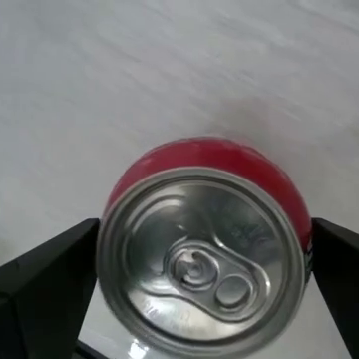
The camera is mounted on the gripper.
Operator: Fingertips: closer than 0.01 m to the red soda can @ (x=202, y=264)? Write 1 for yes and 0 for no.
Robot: 0
